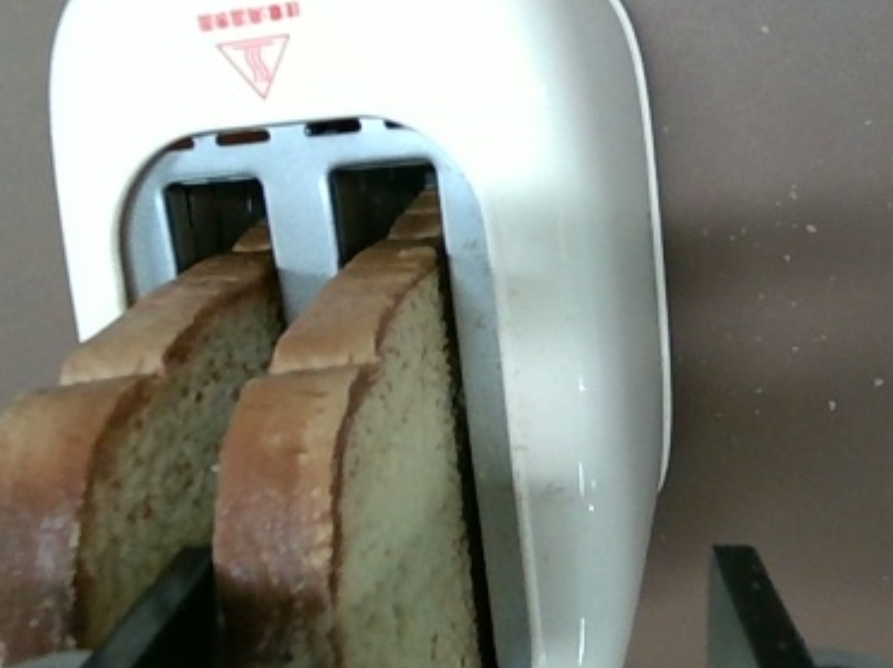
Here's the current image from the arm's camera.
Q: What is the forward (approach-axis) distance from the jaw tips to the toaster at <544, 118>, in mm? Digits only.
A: 40
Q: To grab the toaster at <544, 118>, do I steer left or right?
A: right
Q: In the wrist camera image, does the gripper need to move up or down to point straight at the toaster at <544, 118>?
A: up
